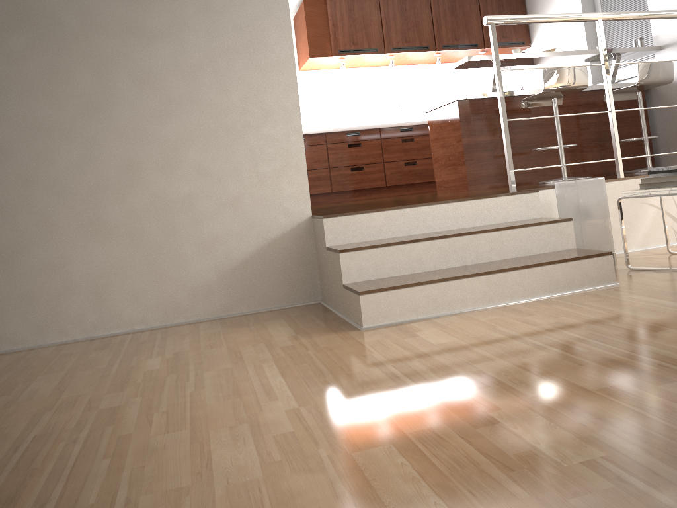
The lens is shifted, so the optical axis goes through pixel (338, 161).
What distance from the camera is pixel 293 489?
1.10m

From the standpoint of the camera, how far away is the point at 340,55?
20.6 ft

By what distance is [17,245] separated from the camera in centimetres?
269

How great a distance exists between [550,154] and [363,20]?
259 centimetres

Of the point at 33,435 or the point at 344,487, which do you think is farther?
the point at 33,435

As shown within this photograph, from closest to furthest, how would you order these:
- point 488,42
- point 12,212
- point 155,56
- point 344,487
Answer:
point 344,487, point 12,212, point 155,56, point 488,42

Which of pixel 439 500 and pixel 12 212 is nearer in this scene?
pixel 439 500

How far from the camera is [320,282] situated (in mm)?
2996

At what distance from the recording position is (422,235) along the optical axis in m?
2.81

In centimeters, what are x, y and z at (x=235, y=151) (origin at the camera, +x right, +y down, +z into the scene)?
(-53, -5, 298)

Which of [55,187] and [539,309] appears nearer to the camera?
[539,309]

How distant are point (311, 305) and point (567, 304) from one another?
4.04ft

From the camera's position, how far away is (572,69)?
430 cm

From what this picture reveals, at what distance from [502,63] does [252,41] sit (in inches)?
102

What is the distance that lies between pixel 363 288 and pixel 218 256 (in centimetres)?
88

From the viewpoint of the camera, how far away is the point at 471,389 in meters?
1.51

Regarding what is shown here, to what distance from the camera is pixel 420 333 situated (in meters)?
2.15

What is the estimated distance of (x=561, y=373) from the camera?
1.56 metres

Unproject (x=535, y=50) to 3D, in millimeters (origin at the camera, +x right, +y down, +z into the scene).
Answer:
(2328, -1310, 6853)

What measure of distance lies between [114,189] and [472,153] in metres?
2.91

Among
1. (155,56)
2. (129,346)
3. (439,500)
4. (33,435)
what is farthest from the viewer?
(155,56)

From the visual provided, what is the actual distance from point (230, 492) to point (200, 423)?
0.41 metres

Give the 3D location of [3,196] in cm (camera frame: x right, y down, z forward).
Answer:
(-156, 16, 269)
